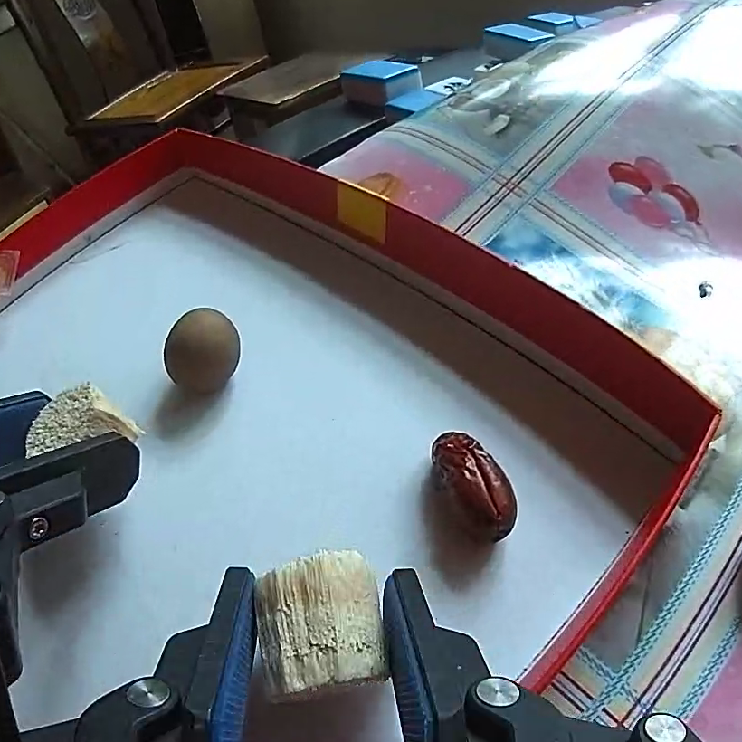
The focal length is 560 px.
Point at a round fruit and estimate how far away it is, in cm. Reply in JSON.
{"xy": [201, 349], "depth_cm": 16.3}
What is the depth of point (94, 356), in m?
0.198
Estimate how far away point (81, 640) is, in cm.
13.9
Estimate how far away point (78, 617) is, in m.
0.142
